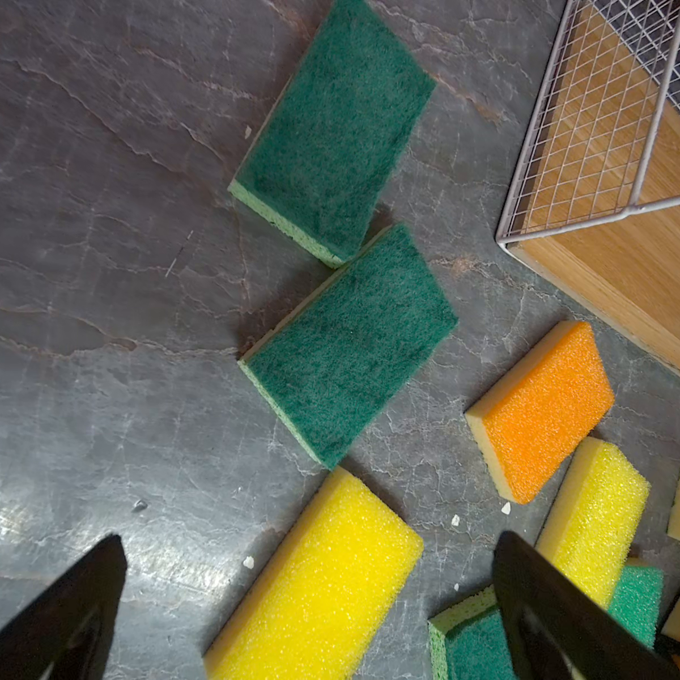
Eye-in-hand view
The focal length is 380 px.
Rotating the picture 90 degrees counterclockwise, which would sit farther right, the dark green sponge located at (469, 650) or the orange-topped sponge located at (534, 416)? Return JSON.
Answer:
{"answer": "the dark green sponge"}
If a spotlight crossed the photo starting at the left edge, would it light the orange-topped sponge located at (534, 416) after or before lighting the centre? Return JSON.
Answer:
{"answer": "after"}
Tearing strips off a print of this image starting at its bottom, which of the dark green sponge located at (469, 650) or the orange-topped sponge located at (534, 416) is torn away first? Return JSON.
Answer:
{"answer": "the dark green sponge"}
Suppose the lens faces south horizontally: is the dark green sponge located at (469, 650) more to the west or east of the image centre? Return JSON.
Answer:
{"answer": "west"}
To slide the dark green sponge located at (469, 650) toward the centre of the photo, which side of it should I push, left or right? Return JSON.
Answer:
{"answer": "right"}
